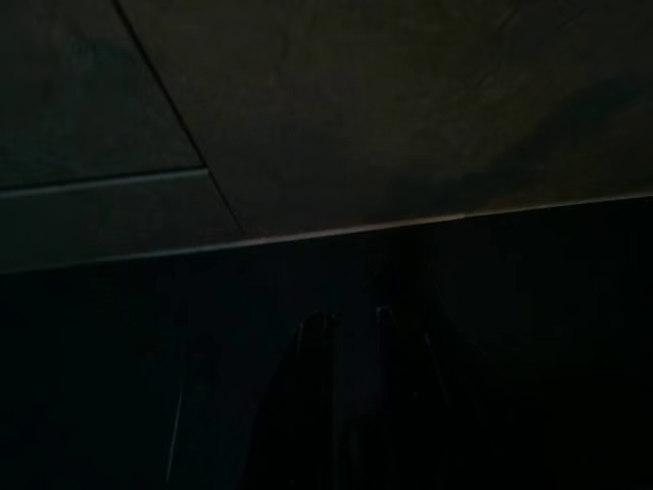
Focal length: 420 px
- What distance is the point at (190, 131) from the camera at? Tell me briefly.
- 0.364 m from the camera.
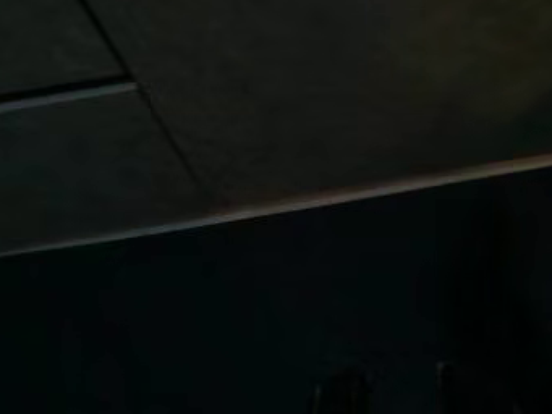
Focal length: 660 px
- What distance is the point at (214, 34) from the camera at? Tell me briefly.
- 0.402 m from the camera.
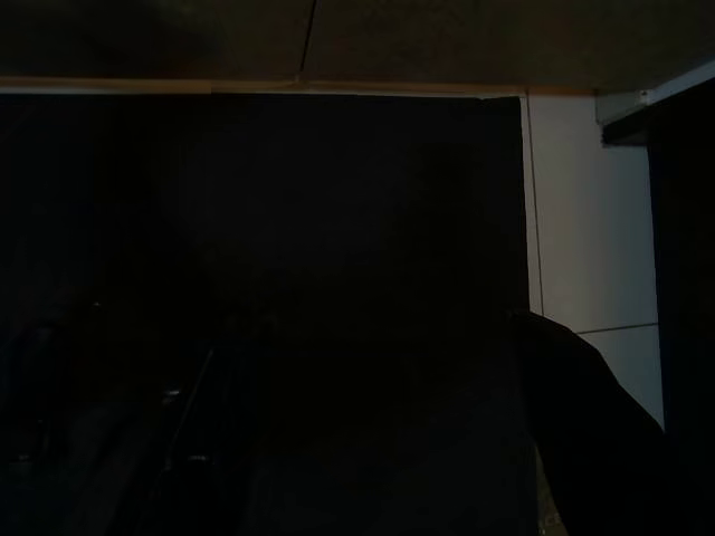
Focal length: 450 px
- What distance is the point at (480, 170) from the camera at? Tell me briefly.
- 0.710 m from the camera.
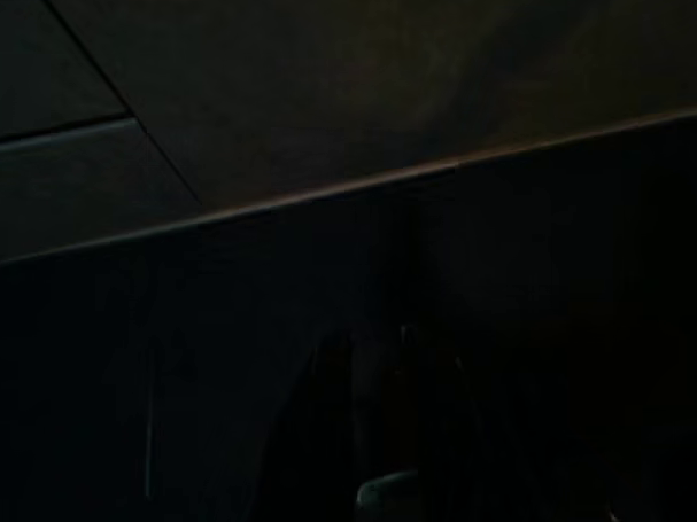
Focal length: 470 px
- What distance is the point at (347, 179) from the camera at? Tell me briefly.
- 0.624 m from the camera.
